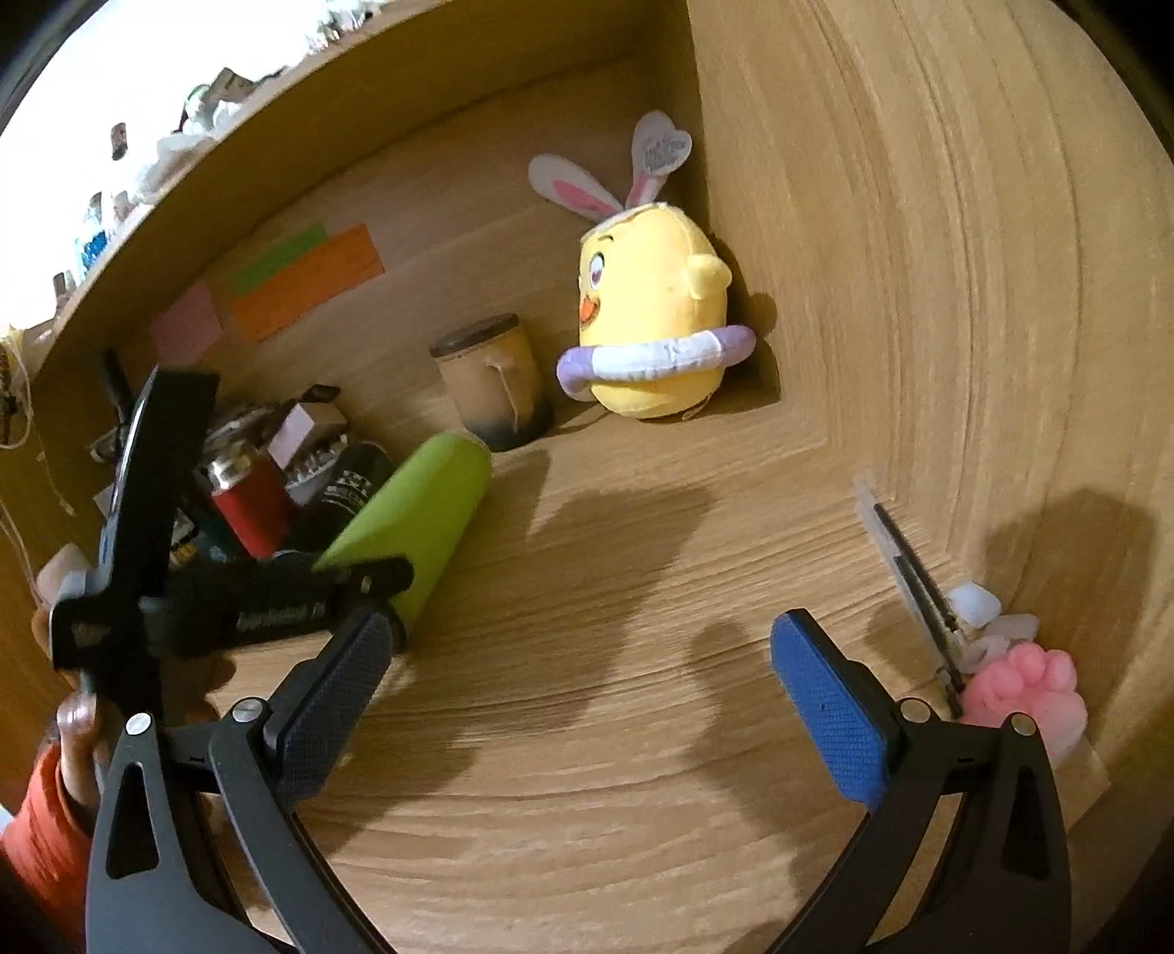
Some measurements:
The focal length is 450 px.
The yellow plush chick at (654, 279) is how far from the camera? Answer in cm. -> I'd say 29.4cm.
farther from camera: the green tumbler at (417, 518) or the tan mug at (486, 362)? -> Looks like the tan mug.
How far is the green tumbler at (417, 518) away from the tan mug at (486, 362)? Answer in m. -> ~0.168m
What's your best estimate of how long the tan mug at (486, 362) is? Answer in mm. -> I'd guess 121mm.
